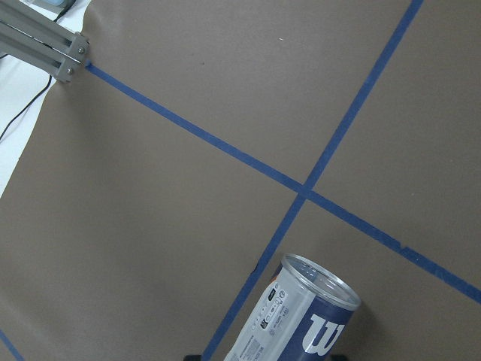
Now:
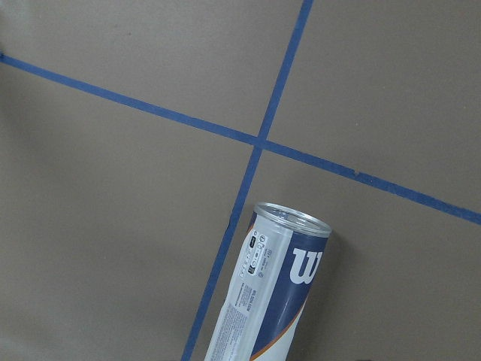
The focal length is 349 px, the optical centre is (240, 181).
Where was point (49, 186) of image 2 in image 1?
[101, 189]
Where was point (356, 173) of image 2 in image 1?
[402, 246]
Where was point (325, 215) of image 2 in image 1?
[359, 283]
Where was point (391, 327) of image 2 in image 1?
out of view
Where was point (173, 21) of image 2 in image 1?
[246, 58]
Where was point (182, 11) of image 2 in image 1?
[255, 50]
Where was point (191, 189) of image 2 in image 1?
[226, 223]
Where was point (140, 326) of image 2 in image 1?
[148, 347]
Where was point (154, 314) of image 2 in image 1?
[163, 339]
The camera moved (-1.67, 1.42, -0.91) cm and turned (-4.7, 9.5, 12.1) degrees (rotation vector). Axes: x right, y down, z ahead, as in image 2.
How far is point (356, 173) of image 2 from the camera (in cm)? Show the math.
Same point in image 1: (402, 246)
Lens distortion: small
Without the rotation = (402, 246) rotated by (4.7, -9.5, -12.1) degrees = (342, 187)
Disparity in x = 342 - 356 = -14 px
Pixels from centre = 342 - 240 = 102 px
Depth = (focal length * move right - pixels from centre * move ahead) / disparity = (349 * (-1.67) - 102 * (-0.91)) / (-14) = (-582.83 - (-92.82)) / (-14) = -490.01 / (-14) = 35.0 cm
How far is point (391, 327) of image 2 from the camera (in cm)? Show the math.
Same point in image 1: out of view, so can't triangulate
Depth ~ 34.7 cm
